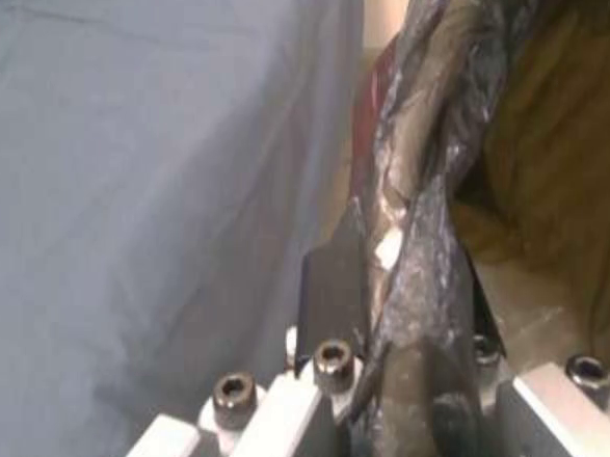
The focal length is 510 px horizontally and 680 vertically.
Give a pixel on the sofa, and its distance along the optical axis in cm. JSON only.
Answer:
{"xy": [75, 151], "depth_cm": 42.4}

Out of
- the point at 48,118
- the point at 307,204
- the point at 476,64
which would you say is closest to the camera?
the point at 476,64

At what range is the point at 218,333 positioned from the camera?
0.387 m

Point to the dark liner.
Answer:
[427, 184]

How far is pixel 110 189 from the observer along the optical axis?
0.387 meters

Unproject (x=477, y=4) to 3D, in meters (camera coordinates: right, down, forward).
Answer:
(0.040, -0.039, 0.116)

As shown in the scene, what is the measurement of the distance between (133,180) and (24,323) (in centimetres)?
10.6

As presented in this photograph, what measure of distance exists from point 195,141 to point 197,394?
14.5 centimetres

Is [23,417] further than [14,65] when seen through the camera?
No

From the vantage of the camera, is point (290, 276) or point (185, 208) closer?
point (185, 208)

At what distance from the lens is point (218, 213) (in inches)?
15.50

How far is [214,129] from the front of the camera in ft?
1.368

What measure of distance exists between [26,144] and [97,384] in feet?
0.709

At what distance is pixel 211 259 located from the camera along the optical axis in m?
0.380

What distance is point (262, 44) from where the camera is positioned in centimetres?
48.6

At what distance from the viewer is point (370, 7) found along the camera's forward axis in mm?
937

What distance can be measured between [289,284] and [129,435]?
22.6cm

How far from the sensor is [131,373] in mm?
316

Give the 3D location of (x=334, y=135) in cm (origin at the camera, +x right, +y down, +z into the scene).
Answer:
(3.7, -8.6, 63.3)
